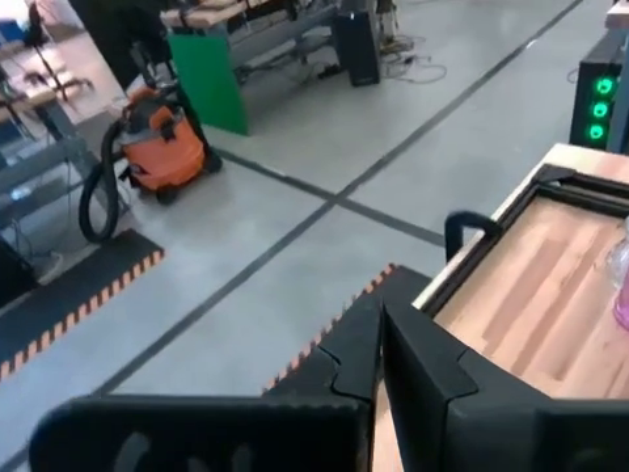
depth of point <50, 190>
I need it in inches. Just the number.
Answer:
109.9
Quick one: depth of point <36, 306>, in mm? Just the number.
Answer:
2408
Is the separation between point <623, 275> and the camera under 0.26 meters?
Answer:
no
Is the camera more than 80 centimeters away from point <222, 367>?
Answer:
yes
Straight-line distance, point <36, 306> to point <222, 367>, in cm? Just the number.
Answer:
132.2
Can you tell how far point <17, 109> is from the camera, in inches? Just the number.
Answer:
94.8
